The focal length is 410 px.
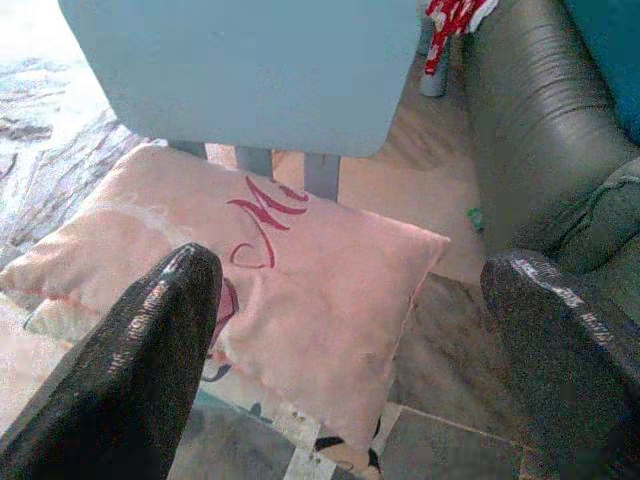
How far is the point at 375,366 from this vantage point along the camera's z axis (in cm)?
37.9

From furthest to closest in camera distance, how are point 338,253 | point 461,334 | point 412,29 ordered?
point 461,334
point 338,253
point 412,29

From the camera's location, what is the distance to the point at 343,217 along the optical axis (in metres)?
0.448

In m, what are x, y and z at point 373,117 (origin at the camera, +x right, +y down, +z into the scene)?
(0.055, -0.129, 0.440)

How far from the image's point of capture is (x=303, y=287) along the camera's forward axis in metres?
0.391

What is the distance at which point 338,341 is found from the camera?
1.239ft

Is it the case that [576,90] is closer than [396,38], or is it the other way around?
[396,38]

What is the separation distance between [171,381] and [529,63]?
2.665ft

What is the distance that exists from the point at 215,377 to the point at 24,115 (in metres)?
1.281

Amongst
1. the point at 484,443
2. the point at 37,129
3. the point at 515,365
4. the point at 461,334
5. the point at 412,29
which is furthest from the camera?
the point at 37,129

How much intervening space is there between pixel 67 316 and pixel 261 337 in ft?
0.720

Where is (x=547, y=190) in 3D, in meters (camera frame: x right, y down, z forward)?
(0.314, -0.064, 0.565)

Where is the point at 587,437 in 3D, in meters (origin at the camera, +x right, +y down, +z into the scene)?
(0.044, 0.034, 0.068)

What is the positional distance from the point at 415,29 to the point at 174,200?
28.9 centimetres

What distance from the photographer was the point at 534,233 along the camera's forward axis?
596mm

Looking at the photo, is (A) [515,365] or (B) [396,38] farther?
(B) [396,38]

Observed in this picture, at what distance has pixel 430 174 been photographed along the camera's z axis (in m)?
1.106

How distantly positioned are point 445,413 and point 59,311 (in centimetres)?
65.2

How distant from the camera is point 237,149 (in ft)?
1.654

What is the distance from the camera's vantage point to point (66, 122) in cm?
122.9

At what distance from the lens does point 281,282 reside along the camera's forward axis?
0.389 m

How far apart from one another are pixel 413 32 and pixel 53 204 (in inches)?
40.42

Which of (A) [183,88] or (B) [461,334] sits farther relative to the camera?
(B) [461,334]
